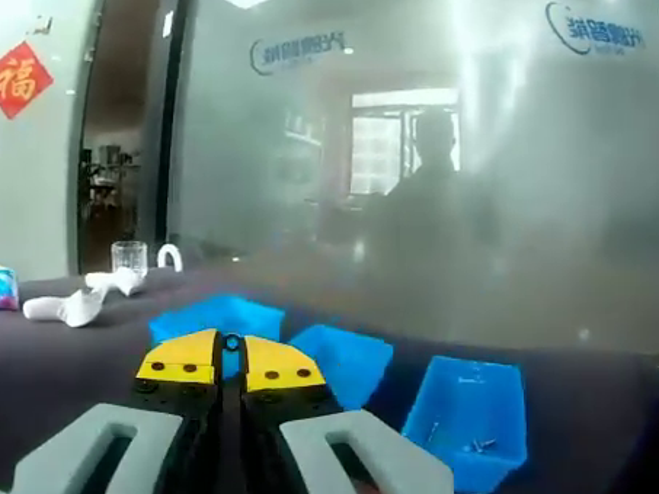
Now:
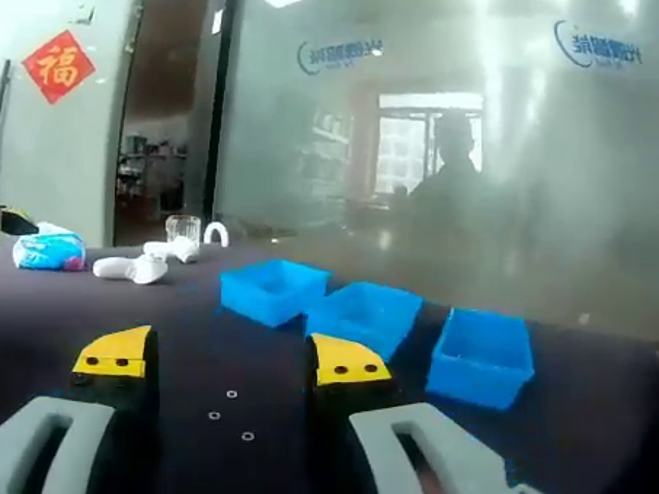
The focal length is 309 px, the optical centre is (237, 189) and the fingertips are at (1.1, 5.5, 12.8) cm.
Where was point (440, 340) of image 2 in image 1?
[417, 399]
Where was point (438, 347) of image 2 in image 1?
[415, 408]
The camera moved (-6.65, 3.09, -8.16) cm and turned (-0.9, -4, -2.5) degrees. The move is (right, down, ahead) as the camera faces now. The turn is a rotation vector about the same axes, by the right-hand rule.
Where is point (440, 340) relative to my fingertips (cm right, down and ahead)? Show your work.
Match in image 1: (417, 399)
Lens distortion: too large to triangulate
Depth by eye ~ 25.2 cm
Right of the camera ~ 21.9 cm
Down from the camera ~ 16.4 cm
Offset = (right, down, depth) - fingertips = (21.9, 16.4, 25.2) - (1.1, 5.5, 12.8) = (20.8, 10.9, 12.4) cm
Between the fingers? no
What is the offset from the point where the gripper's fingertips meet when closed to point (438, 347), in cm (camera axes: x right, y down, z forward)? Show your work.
Match in image 1: (415, 408)
Lens distortion: too large to triangulate
Depth by eye ~ 24.0 cm
Right of the camera ~ 20.9 cm
Down from the camera ~ 16.5 cm
Offset = (right, down, depth) - fingertips = (20.9, 16.5, 24.0) - (1.1, 5.5, 12.8) = (19.8, 11.0, 11.2) cm
Between the fingers? no
